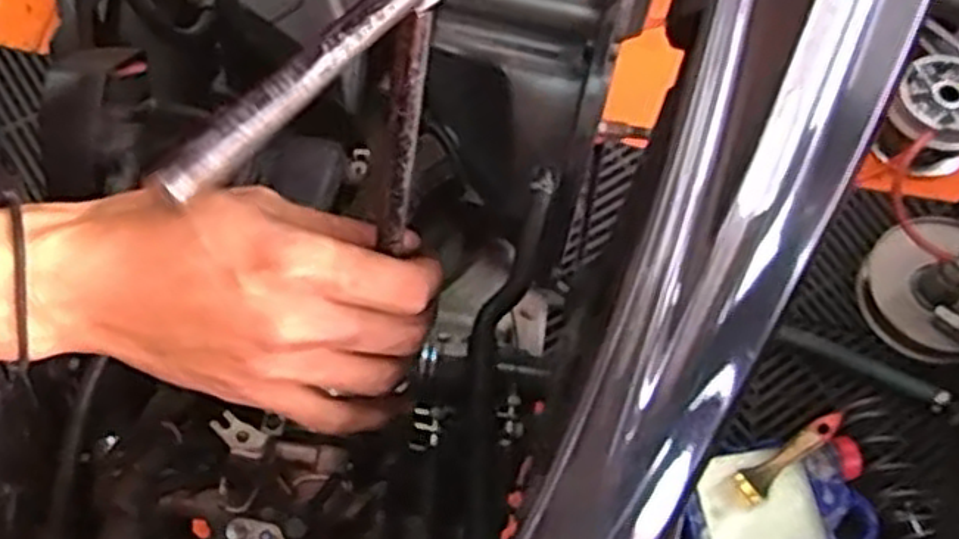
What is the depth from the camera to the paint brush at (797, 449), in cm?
90.3
